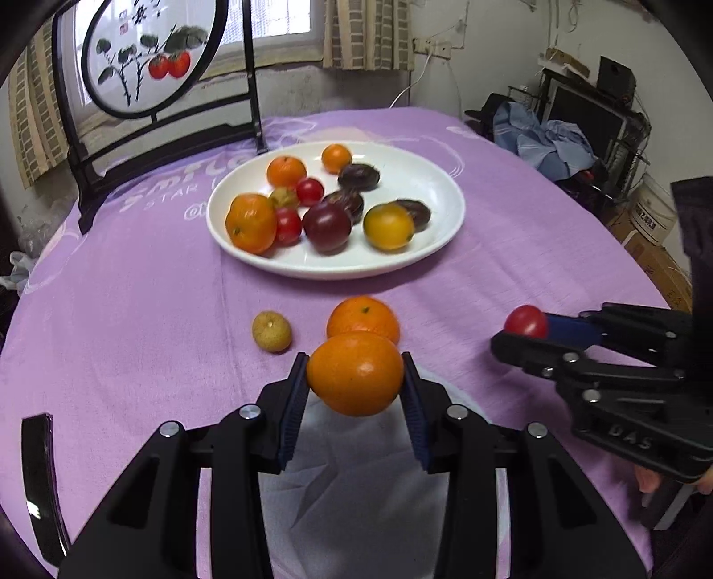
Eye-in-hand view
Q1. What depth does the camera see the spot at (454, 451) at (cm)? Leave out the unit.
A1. 6.3

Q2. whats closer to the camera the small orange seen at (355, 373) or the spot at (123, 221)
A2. small orange seen at (355, 373)

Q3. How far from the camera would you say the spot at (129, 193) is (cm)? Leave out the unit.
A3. 34.0

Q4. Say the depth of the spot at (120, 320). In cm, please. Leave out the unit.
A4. 18.0

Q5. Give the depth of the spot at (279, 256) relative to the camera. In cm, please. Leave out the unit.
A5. 22.2

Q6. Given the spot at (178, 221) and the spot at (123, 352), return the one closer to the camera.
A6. spot at (123, 352)

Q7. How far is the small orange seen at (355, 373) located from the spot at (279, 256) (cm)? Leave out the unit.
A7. 15.4

